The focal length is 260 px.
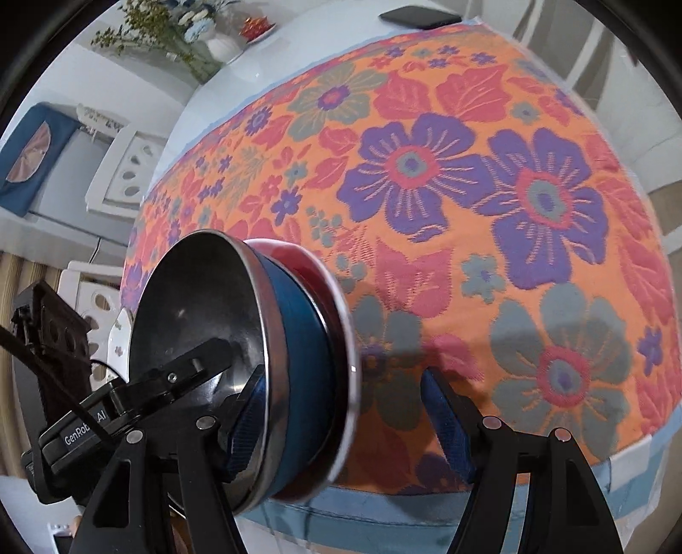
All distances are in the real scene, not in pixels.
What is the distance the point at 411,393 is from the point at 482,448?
75mm

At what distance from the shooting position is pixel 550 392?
0.334 feet

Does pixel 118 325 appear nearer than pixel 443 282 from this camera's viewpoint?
No

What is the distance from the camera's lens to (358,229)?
0.173m

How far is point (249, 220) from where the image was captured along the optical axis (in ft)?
0.753

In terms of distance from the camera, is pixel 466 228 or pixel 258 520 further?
pixel 258 520

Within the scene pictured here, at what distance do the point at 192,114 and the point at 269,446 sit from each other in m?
0.793

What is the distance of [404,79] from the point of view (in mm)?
182

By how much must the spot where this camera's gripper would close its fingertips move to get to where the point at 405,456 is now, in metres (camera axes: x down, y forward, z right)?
(0.053, 0.002, 0.035)

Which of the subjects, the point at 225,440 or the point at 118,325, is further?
the point at 118,325

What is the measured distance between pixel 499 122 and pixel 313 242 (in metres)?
0.173

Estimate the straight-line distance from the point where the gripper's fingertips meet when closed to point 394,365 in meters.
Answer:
0.033

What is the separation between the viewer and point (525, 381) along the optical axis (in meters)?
0.110

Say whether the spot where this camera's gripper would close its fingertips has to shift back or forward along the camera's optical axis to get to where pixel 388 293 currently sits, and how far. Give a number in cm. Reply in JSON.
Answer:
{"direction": "forward", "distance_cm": 2.6}

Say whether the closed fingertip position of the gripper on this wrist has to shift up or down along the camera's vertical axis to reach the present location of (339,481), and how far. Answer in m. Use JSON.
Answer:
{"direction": "down", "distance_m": 0.081}

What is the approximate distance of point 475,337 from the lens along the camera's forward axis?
128 millimetres

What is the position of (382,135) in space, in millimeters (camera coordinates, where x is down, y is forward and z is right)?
(-134, 179, 32)

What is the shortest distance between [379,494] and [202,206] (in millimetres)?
349

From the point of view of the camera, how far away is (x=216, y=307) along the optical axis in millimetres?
144

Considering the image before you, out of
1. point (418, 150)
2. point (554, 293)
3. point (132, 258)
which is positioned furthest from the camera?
point (132, 258)

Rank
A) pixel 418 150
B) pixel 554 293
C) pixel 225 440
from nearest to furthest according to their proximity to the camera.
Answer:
pixel 225 440 → pixel 554 293 → pixel 418 150

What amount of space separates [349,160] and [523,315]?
16.8 cm

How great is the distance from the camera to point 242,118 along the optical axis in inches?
11.86

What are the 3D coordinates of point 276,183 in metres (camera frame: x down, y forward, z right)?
(-0.112, 0.223, -0.062)

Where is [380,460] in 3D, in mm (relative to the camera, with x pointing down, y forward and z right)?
(95, 137, 23)

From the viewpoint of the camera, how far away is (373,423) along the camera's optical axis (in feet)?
0.473

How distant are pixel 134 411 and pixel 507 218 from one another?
0.694 feet
